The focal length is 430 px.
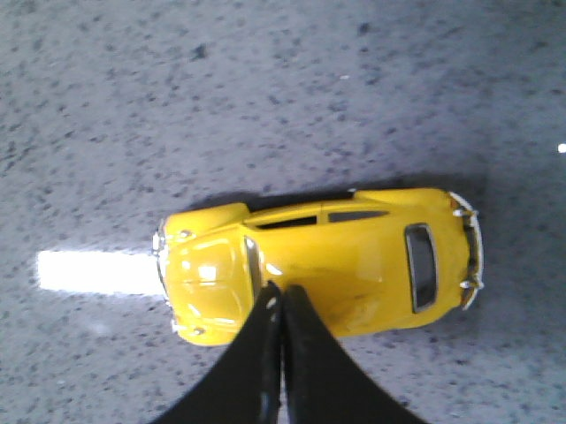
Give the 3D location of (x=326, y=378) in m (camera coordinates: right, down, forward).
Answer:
(0.007, 0.030, 0.074)

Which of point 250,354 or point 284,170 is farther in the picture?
point 284,170

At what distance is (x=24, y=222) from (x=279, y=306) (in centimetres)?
12.6

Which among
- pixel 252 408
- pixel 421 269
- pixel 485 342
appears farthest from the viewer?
pixel 485 342

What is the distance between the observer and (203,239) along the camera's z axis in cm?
13.3

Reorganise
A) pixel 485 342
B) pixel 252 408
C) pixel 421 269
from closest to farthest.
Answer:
pixel 252 408, pixel 421 269, pixel 485 342

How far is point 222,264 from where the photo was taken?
0.13 metres

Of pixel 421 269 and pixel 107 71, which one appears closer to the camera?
pixel 421 269

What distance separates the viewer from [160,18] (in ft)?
0.53

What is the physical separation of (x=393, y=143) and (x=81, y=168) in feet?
0.39

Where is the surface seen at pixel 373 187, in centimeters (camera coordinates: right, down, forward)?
(3.2, -0.6, 15.9)

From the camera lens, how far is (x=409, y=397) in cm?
16.5

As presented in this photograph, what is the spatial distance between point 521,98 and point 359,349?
0.353 feet

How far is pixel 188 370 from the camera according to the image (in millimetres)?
172

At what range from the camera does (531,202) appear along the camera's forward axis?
0.15 m

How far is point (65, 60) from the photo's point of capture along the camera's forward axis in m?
0.17

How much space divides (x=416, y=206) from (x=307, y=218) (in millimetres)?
33

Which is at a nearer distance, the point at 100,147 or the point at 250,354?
the point at 250,354

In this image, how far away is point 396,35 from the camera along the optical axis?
6.09 inches

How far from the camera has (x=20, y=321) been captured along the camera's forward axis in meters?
0.18

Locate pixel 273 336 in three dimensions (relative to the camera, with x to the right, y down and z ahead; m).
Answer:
(-0.003, 0.027, 0.088)
